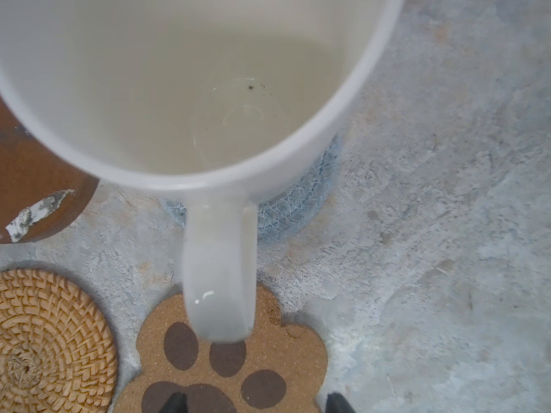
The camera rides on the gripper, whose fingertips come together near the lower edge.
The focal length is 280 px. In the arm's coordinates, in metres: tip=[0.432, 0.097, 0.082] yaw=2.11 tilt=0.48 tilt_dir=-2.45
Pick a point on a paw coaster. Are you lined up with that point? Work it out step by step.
Paw coaster: pixel (250, 383)
Where the gripper would land: (261, 346)
Offset right in the image ~ -0.005 m
Offset up in the image ~ -0.019 m
Image right, in the arm's axes = (cos(yaw), sin(yaw)) = (cos(2.11), sin(2.11)) = (-0.513, 0.858)
Image up, in the arm's axes = (-sin(yaw), cos(yaw)) = (-0.858, -0.513)
Move = offset right * image right + offset up * image up = -0.005 * (-0.513, 0.858) + (-0.019) * (-0.858, -0.513) = (0.019, 0.005) m
Target = tip + move = (0.432, 0.097) + (0.019, 0.005) = (0.451, 0.102) m
Distance to move = sqrt(0.019**2 + 0.005**2) = 0.01965 m
Lined up (within 0.02 m)? 0.01965 < 0.02, so yes
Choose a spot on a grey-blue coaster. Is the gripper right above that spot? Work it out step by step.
Grey-blue coaster: pixel (290, 210)
Where the gripper would land: (261, 346)
Offset right in the image ~ 0.016 m
Offset up in the image ~ 0.067 m
Image right, in the arm's axes = (cos(yaw), sin(yaw)) = (cos(2.11), sin(2.11)) = (-0.513, 0.858)
Image up, in the arm's axes = (-sin(yaw), cos(yaw)) = (-0.858, -0.513)
Move = offset right * image right + offset up * image up = 0.016 * (-0.513, 0.858) + 0.067 * (-0.858, -0.513) = (-0.066, -0.021) m
Target = tip + move = (0.432, 0.097) + (-0.066, -0.021) = (0.366, 0.076) m
Distance to move = sqrt((-0.066)**2 + (-0.021)**2) = 0.069 m
Lined up (within 0.02 m)? 0.069 >= 0.02, so no
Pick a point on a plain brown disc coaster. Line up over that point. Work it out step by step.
Plain brown disc coaster: pixel (0, 188)
Where the gripper would land: (261, 346)
Offset right in the image ~ -0.142 m
Offset up in the image ~ 0.082 m
Image right, in the arm's axes = (cos(yaw), sin(yaw)) = (cos(2.11), sin(2.11)) = (-0.513, 0.858)
Image up, in the arm's axes = (-sin(yaw), cos(yaw)) = (-0.858, -0.513)
Move = offset right * image right + offset up * image up = -0.142 * (-0.513, 0.858) + 0.082 * (-0.858, -0.513) = (0.002, -0.164) m
Target = tip + move = (0.432, 0.097) + (0.002, -0.164) = (0.434, -0.067) m
Distance to move = sqrt(0.002**2 + (-0.164)**2) = 0.164 m
Lined up before moving (within 0.02 m)? 0.164 >= 0.02, so no
